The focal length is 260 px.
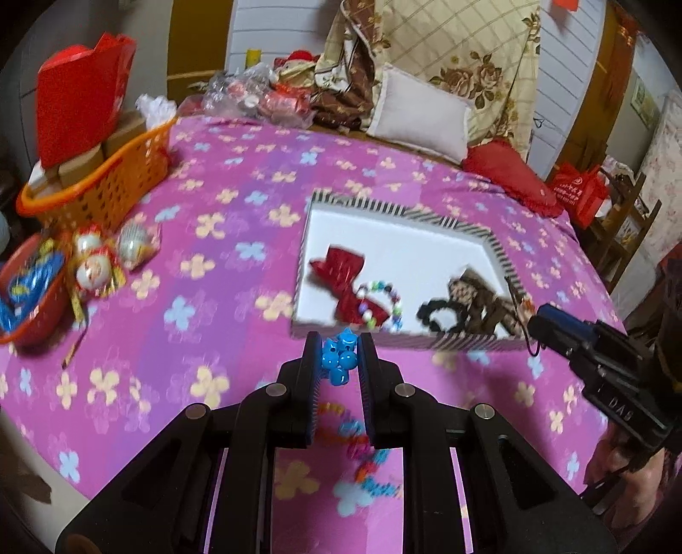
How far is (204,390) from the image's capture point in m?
0.20

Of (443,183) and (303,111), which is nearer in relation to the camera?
(443,183)

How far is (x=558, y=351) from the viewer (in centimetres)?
12.6

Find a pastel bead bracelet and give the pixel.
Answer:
[381, 309]

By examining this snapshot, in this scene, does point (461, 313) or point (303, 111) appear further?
point (303, 111)

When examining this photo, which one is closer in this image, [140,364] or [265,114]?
[140,364]

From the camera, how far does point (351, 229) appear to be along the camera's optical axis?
0.39m

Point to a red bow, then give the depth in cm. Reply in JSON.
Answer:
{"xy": [343, 279], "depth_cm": 29.5}

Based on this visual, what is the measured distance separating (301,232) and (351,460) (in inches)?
11.54

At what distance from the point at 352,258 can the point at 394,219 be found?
141mm

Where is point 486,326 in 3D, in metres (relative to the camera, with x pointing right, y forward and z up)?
(0.185, 0.285, -0.058)

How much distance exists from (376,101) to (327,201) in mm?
740

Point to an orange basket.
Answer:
(98, 187)

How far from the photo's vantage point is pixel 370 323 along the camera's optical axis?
10.62 inches

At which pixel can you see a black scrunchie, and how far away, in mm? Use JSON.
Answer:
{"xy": [436, 317], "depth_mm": 310}

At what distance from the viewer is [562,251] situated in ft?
1.83

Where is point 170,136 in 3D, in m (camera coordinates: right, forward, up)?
(-0.421, 0.493, 0.361)

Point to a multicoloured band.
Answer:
(355, 438)

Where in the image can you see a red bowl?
[32, 298]

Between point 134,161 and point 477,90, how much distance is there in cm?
123.9

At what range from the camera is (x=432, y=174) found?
0.61 meters

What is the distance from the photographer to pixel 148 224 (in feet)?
1.04

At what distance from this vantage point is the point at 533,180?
2.325 ft
